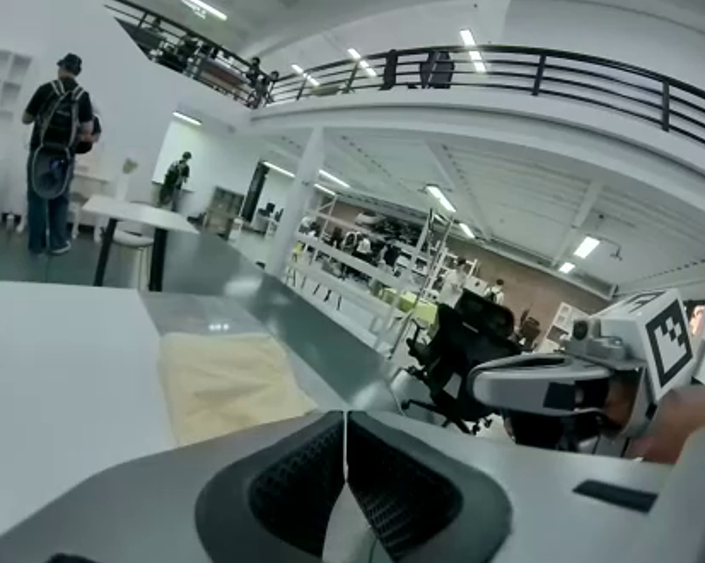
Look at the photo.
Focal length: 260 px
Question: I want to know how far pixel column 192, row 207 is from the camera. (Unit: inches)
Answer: around 216.7 inches

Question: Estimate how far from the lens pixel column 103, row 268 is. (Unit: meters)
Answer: around 1.264 meters

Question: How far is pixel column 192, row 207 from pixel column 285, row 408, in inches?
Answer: around 260.7 inches

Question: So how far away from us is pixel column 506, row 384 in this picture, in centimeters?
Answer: around 16.3 centimeters

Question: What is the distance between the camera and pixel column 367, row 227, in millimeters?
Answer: around 3081 millimeters

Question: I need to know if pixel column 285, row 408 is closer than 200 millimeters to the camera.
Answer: no

